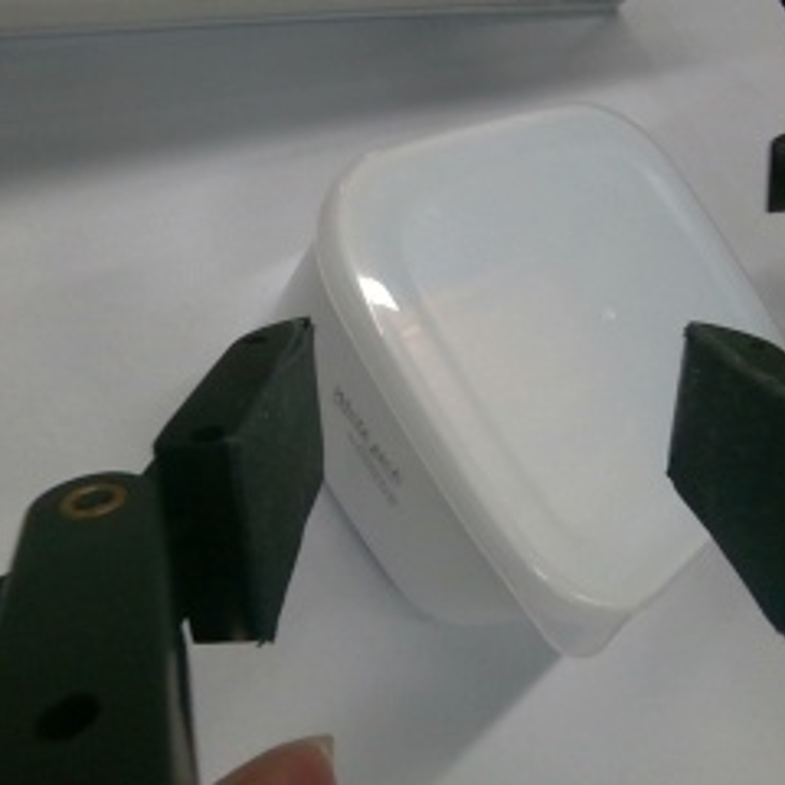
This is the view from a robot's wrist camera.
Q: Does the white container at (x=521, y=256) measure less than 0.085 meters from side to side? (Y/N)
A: N
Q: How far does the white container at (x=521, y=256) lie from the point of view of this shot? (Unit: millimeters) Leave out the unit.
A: 164
